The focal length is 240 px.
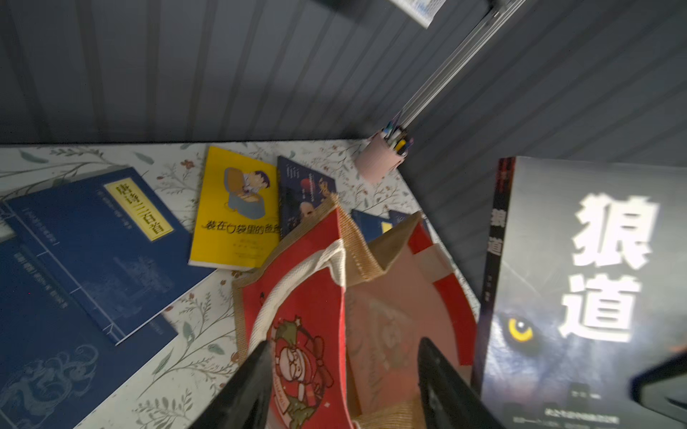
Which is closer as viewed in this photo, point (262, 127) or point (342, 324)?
point (342, 324)

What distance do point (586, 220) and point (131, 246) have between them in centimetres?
43.8

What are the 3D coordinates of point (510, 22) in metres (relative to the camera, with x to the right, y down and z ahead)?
(0.400, -0.429, 0.574)

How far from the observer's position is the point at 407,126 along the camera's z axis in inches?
31.46

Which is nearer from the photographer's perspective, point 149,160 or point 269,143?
point 149,160

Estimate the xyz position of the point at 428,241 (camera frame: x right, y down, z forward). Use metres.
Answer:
(0.101, 0.030, 0.285)

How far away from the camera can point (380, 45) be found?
0.49 metres

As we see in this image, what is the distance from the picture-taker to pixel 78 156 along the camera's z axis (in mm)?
324

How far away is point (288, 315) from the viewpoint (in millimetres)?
257

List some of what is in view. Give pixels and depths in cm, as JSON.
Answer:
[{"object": "red panel", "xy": [308, 296], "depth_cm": 22.9}, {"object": "yellow book", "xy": [238, 212], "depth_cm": 40.2}, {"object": "pink pen cup", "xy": [379, 163], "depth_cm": 64.3}, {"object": "dark wolf-cover book", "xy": [580, 289], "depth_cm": 14.2}]

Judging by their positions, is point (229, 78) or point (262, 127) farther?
point (262, 127)

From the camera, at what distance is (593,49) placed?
49.2 centimetres

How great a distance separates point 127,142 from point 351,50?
413 millimetres

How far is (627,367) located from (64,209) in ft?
1.70

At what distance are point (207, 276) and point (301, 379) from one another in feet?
0.64

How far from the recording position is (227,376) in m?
0.31

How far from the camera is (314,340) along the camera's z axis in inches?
8.84

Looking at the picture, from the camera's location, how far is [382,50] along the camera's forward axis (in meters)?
0.50
